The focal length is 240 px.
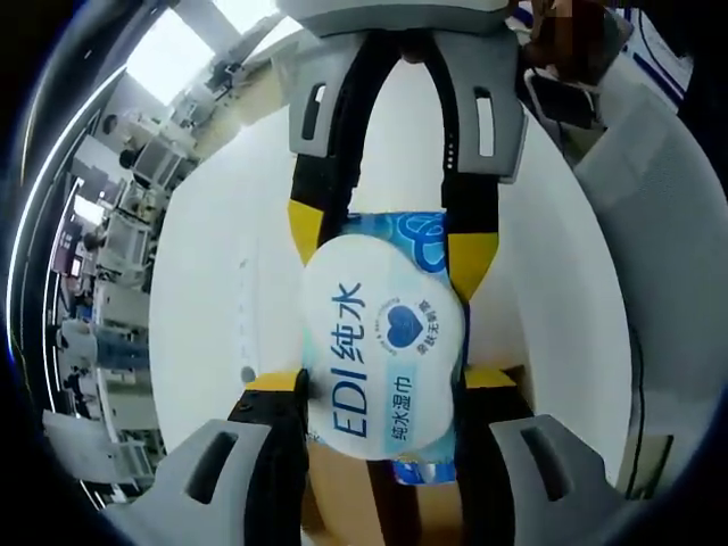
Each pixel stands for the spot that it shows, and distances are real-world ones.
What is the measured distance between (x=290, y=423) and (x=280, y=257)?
360 millimetres

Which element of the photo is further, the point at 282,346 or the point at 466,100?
the point at 282,346

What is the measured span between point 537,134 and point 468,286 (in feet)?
1.282

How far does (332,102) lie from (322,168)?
29 millimetres

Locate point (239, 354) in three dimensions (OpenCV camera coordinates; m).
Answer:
(-0.244, 0.164, 0.365)

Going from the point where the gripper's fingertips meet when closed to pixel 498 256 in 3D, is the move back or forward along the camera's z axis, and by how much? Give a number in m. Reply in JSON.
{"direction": "forward", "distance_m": 0.153}

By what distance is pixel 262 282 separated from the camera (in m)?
0.388

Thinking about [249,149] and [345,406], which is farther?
[249,149]

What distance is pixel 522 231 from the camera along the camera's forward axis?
0.274m

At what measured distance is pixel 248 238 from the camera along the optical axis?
0.433m

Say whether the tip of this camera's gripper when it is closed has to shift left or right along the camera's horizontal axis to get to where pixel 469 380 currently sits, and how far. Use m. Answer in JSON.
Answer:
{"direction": "right", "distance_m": 0.041}

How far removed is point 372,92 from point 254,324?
0.393m

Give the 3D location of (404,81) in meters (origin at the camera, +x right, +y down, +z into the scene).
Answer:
(0.069, -0.414, 0.432)

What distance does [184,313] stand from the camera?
18.03 inches

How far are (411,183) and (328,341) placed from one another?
0.300 metres

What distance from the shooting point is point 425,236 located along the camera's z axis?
0.326 ft

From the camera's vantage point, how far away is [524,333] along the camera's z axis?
0.788ft

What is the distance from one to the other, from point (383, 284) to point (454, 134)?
65 millimetres

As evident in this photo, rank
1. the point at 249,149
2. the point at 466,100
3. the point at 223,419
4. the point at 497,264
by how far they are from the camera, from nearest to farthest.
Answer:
the point at 466,100, the point at 497,264, the point at 223,419, the point at 249,149

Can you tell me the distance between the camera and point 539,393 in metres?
0.210

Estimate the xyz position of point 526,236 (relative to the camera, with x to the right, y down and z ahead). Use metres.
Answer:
(0.199, -0.036, 0.271)

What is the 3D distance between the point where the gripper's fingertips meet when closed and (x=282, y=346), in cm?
26.9

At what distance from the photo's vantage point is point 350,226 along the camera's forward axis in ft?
0.363

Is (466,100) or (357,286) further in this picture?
(357,286)

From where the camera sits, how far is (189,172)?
2.149 metres

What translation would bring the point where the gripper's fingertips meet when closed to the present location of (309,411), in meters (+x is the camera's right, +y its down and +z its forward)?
(-0.029, 0.022, -0.024)

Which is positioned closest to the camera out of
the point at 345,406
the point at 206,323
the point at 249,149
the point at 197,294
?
the point at 345,406
